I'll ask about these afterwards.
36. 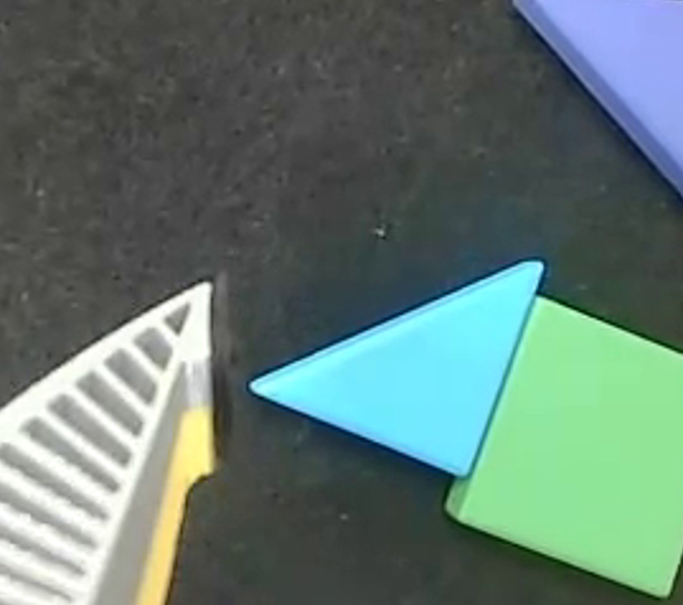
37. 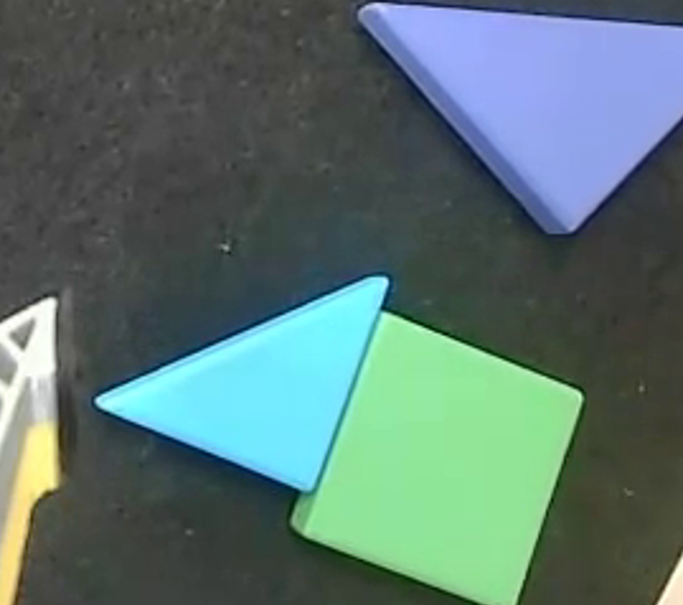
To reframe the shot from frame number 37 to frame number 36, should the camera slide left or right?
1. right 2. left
2
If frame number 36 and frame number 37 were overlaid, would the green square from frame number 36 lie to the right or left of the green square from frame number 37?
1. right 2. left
1
